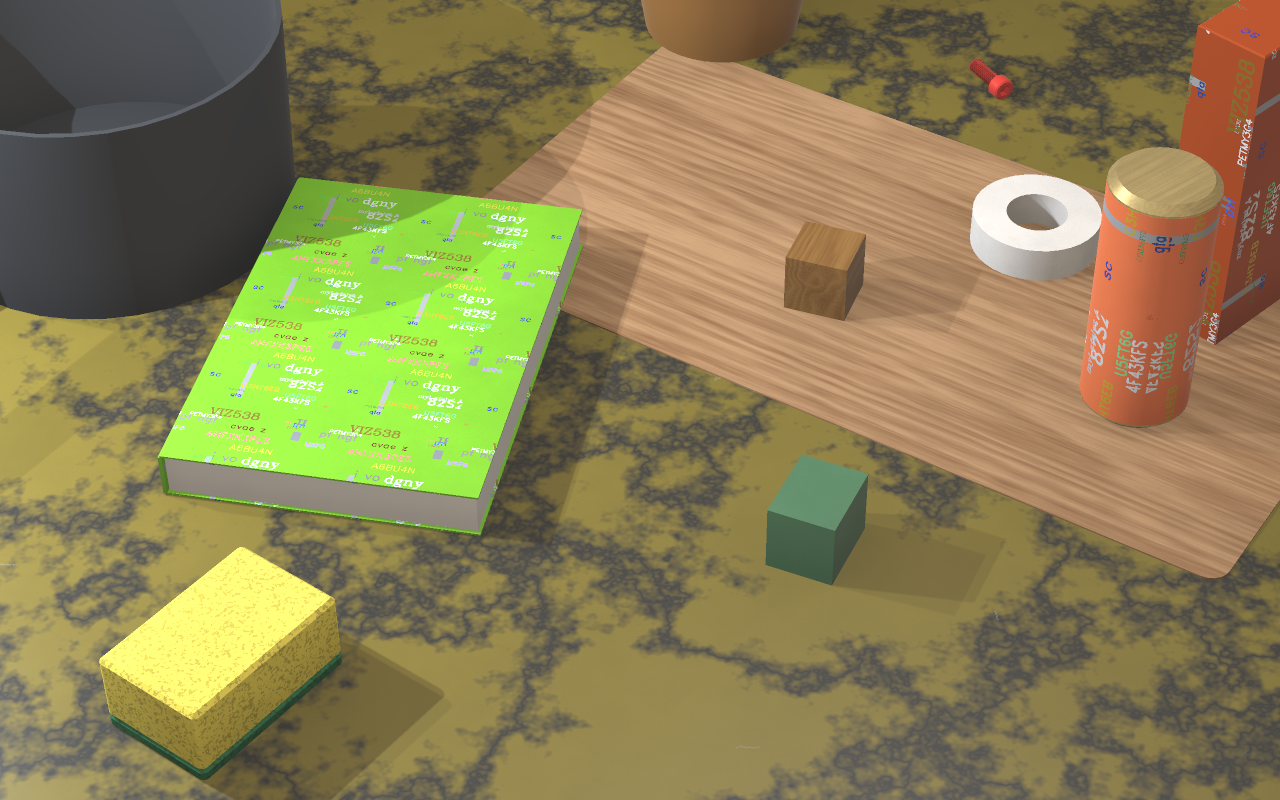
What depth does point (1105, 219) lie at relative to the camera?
122.6 centimetres

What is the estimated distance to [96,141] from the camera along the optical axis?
1283mm

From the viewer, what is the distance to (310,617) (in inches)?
44.73

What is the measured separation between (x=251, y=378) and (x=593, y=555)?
19.4 cm

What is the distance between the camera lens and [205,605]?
114.1 cm

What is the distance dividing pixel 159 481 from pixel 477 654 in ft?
0.637

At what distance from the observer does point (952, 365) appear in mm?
1322

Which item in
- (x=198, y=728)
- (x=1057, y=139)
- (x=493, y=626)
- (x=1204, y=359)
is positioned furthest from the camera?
(x=1057, y=139)

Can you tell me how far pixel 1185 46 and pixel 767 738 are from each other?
596 millimetres

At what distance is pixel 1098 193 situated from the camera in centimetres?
143.0

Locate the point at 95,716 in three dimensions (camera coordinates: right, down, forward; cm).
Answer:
(-23.6, 13.7, 114.8)

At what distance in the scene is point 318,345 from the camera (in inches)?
51.15

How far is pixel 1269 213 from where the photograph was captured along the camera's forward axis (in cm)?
130.2

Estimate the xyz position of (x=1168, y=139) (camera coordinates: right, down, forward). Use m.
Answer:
(0.293, -0.144, 1.470)

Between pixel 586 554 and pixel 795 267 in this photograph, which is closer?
pixel 586 554

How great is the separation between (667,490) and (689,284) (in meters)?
0.157

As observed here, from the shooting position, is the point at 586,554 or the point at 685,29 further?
the point at 685,29
